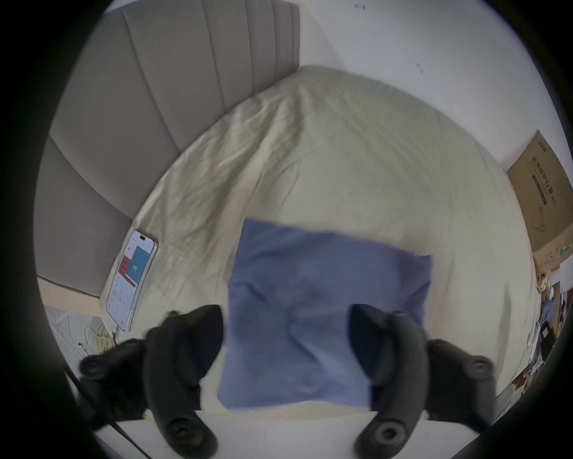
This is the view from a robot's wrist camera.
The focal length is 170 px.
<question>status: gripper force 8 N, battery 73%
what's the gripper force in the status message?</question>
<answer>8 N</answer>
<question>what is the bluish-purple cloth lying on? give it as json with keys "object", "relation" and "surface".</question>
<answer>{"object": "bluish-purple cloth", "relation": "on", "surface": "beige sheet"}</answer>
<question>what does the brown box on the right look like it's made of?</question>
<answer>cardboard</answer>
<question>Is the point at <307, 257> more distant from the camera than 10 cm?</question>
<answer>yes</answer>
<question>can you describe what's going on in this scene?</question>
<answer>two black robot grippers are reaching in over a bed or similar surface covered with a wrinkled beige sheet, with a bluish-purple cloth spread out between them. a phone with its screen on lies off to the left, near a grey padded panel. there's a brown box and some clutter over on the right.</answer>
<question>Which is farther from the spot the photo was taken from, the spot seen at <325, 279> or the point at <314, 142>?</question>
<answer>the point at <314, 142></answer>
